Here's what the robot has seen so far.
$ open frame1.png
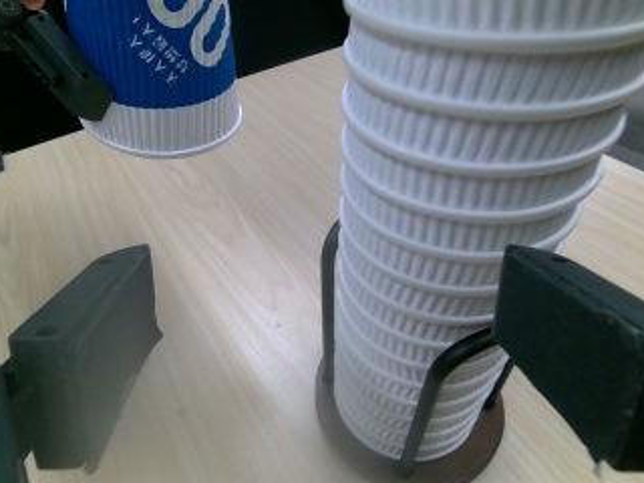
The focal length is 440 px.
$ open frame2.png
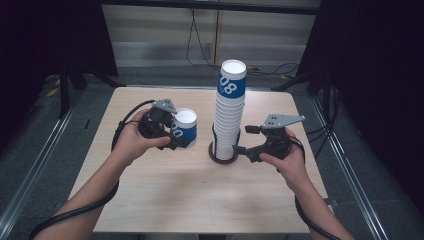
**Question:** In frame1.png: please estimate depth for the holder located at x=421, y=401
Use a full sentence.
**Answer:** From the lens, the holder located at x=421, y=401 is about 17.1 centimeters away.

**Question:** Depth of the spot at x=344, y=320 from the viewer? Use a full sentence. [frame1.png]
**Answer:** The spot at x=344, y=320 sits 19.1 centimeters from the camera.

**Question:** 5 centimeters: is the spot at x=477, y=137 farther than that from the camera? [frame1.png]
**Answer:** yep

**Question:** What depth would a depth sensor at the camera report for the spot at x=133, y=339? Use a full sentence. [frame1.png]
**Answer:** The spot at x=133, y=339 appears at a camera distance of 8.3 centimeters.

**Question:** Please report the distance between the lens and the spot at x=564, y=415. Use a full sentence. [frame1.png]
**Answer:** From the lens, the spot at x=564, y=415 is about 8.2 centimeters away.

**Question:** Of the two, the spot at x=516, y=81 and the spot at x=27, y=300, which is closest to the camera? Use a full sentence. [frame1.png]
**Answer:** Comparing the spot at x=516, y=81 with the spot at x=27, y=300, the nearer to the camera is the spot at x=516, y=81.

